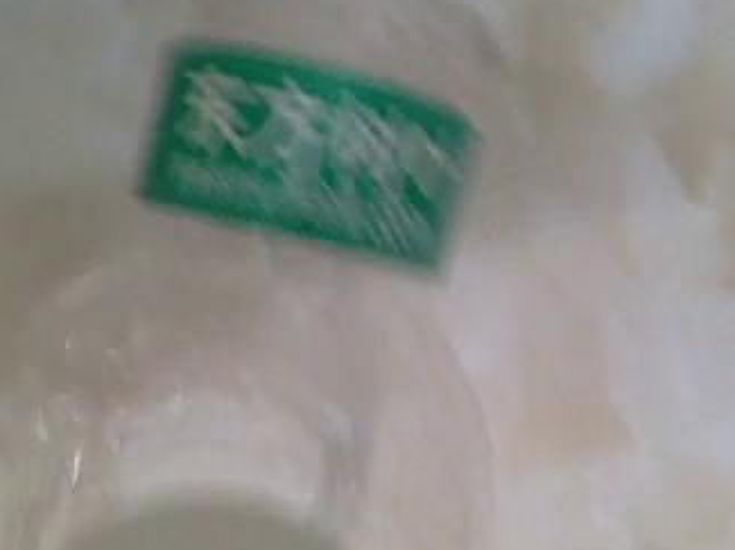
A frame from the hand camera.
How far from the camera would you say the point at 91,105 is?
roughly 13.7 cm
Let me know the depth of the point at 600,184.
roughly 15.0 cm
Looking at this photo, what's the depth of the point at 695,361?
roughly 15.5 cm
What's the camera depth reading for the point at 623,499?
roughly 15.4 cm
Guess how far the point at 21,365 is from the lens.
roughly 13.7 cm
